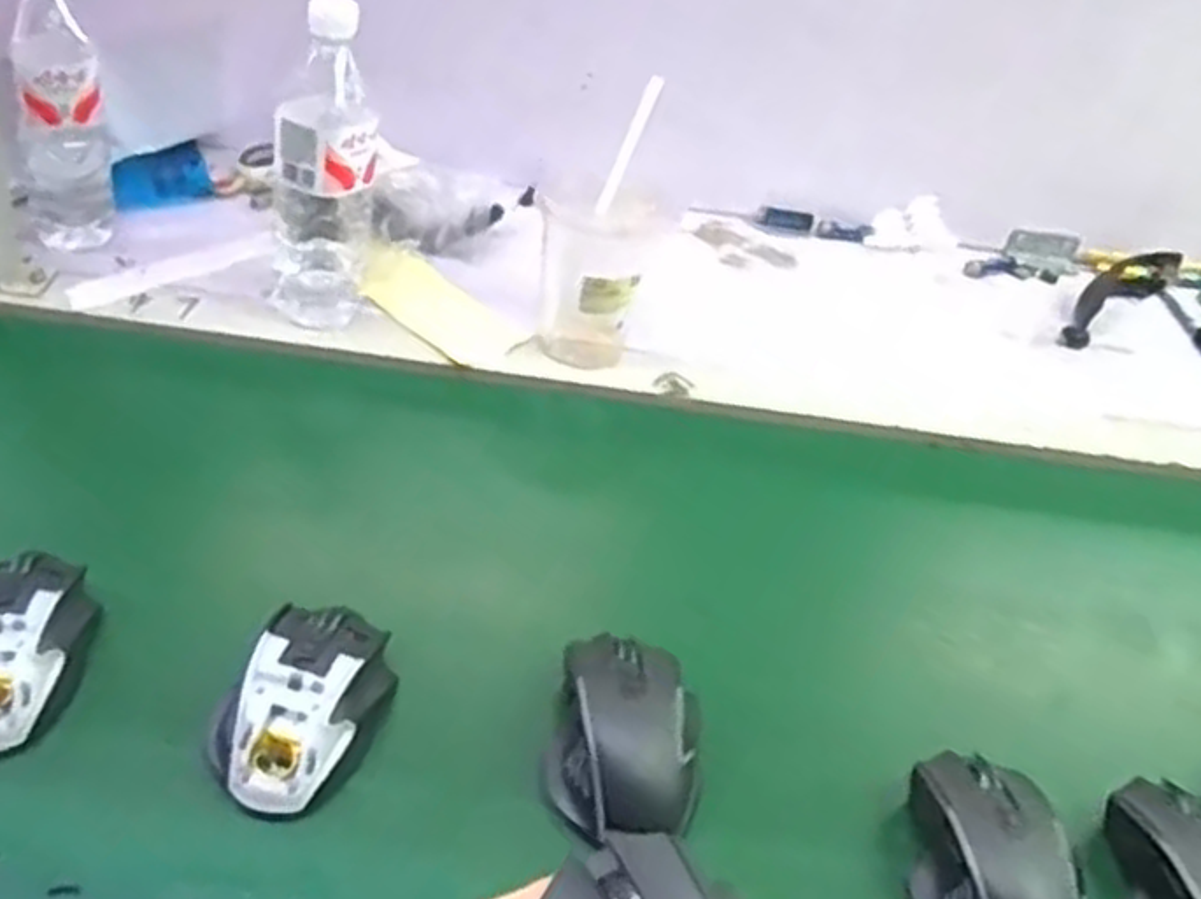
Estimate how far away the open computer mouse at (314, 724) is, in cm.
58.3
